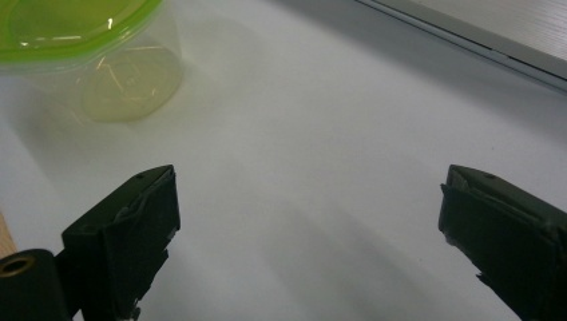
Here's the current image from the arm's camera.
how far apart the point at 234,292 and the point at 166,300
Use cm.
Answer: About 3.0 cm.
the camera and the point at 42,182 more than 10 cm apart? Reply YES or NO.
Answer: YES.
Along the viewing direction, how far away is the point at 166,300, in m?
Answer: About 0.127 m.
